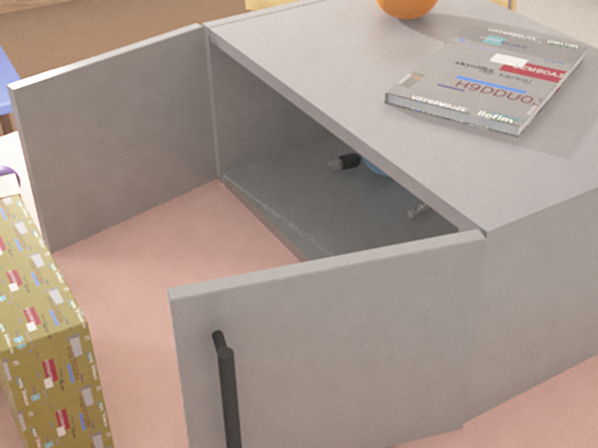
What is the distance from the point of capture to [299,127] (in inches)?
42.45

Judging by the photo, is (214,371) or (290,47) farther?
(290,47)

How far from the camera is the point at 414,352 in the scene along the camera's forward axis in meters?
0.654

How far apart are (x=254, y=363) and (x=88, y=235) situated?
1.353 ft

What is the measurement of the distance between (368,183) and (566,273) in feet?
1.182

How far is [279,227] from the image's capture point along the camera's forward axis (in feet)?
3.119

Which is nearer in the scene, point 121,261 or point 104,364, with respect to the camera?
point 104,364

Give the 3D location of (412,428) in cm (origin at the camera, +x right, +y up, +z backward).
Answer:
(9.3, -16.8, -70.4)

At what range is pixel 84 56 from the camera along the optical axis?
10.975 feet

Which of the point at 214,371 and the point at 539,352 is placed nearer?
the point at 214,371

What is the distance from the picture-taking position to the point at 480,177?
677mm

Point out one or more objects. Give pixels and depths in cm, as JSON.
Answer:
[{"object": "plug", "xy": [345, 161], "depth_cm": 104.0}]

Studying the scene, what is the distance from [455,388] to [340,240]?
0.903 ft

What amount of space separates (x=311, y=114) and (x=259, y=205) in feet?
0.708

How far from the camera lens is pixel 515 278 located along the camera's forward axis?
0.664 m

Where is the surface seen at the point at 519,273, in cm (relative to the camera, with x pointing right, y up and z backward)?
(17.0, -3.9, -66.4)

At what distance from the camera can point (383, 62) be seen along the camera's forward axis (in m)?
0.859

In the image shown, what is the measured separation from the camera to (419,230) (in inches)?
37.04
